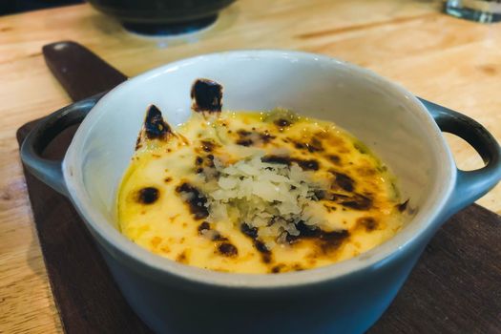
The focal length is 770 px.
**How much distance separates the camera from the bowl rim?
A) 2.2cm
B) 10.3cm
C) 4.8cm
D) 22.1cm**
D) 22.1cm

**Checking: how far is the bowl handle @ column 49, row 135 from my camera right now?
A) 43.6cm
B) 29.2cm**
B) 29.2cm

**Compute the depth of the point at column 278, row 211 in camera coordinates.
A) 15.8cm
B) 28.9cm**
B) 28.9cm

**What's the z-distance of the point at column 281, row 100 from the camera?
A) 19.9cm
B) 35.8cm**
B) 35.8cm

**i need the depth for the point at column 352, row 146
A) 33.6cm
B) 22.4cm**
A) 33.6cm

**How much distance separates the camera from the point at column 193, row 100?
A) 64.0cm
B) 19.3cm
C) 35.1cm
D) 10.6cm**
C) 35.1cm

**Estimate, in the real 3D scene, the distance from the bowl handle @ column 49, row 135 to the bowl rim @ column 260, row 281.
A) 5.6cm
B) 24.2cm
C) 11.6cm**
C) 11.6cm

